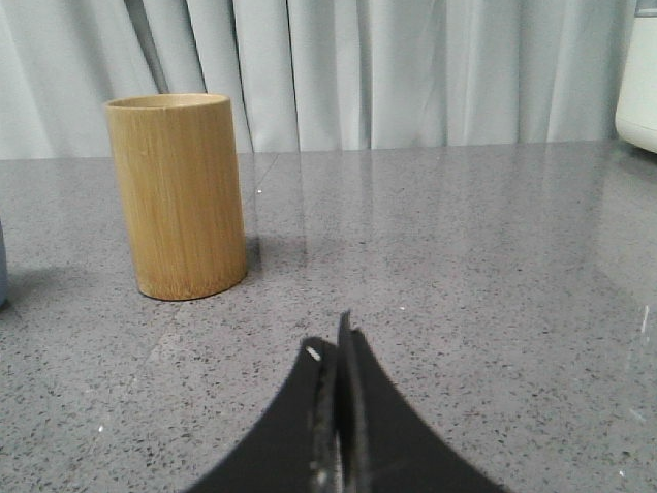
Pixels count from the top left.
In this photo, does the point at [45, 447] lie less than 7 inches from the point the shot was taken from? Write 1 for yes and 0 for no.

0

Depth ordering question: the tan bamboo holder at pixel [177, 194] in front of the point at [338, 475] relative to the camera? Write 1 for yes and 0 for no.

0

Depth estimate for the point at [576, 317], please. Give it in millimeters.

309 millimeters

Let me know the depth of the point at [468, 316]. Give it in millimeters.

316 millimeters

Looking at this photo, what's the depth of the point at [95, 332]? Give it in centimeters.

32.0 centimeters

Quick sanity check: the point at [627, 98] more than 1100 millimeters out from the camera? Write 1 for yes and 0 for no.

0

